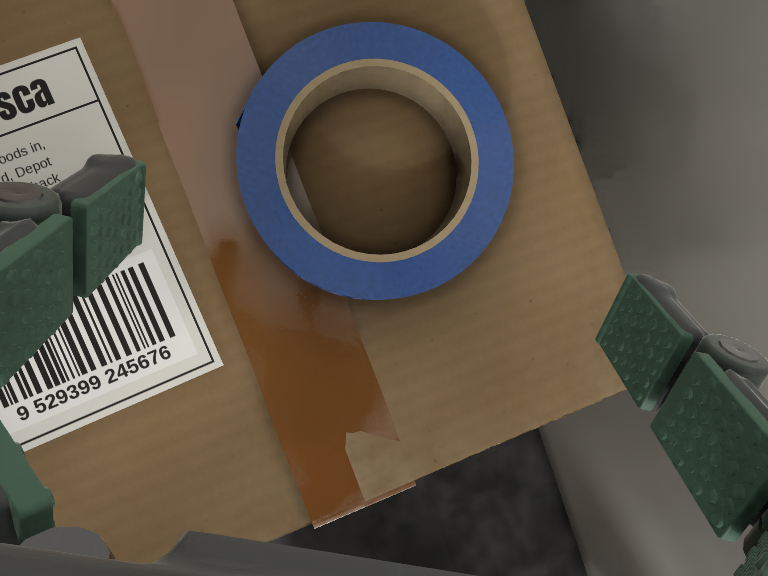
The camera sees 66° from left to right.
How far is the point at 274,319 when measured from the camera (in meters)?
0.254

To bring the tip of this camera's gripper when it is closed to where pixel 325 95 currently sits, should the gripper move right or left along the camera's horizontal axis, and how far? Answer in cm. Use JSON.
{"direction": "left", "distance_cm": 2.6}

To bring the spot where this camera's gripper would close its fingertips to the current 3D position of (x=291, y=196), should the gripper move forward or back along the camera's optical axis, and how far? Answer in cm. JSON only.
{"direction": "forward", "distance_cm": 8.6}

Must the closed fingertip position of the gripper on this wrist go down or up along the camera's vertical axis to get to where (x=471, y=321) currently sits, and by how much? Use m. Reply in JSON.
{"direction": "down", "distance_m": 0.024}

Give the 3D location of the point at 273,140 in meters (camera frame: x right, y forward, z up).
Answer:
(-0.043, 0.231, 0.058)

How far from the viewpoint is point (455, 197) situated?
26.1 centimetres

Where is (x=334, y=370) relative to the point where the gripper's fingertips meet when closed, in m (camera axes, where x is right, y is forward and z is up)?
(-0.023, 0.086, -0.045)

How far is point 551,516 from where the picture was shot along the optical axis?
0.949 m

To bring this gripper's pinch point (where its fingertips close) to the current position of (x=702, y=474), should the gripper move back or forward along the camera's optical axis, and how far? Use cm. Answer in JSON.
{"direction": "back", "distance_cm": 4.4}

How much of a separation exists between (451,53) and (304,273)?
108 mm

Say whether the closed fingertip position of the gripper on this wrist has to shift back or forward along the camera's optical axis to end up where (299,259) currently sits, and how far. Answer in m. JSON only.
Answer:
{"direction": "forward", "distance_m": 0.061}

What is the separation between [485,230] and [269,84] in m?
0.104

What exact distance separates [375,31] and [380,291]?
0.344 ft

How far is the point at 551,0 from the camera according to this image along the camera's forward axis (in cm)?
51.1

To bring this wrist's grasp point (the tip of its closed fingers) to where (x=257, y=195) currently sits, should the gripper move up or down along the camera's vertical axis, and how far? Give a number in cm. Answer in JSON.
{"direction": "up", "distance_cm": 2.7}

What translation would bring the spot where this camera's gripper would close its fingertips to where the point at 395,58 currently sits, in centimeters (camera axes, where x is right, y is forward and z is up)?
(0.3, 6.8, 8.4)

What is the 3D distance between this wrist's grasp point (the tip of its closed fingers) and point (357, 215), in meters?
0.094

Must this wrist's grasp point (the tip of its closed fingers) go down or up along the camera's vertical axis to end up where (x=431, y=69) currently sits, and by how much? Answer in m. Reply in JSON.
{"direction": "up", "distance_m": 0.080}

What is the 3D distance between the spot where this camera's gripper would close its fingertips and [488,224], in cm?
8.4

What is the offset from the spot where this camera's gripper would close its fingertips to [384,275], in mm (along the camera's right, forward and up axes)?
(-1, 65, -4)
